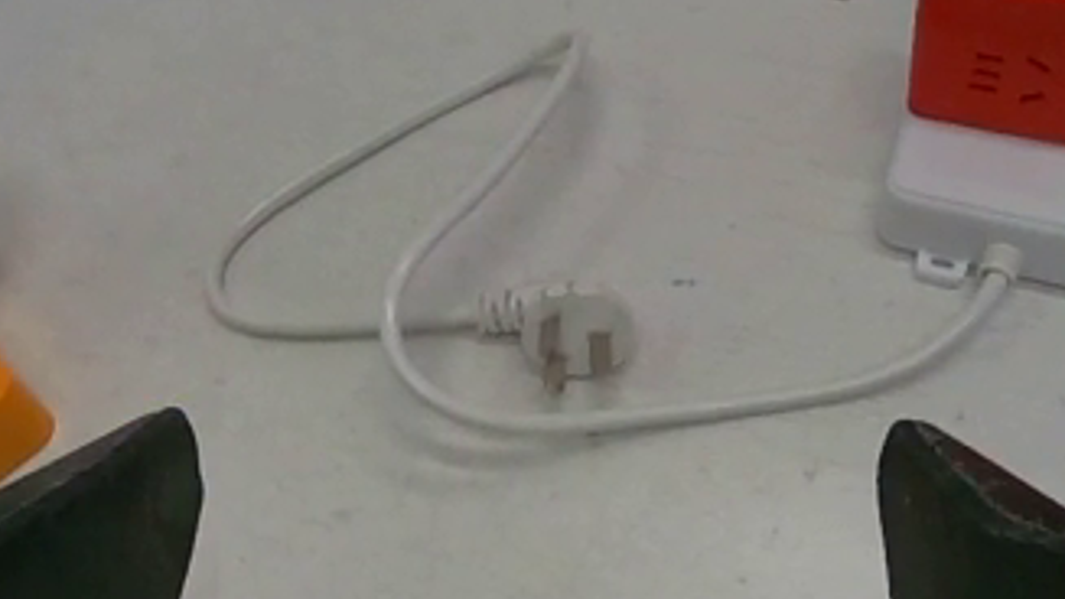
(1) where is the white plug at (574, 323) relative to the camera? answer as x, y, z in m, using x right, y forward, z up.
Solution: [-0.004, 0.386, -0.005]
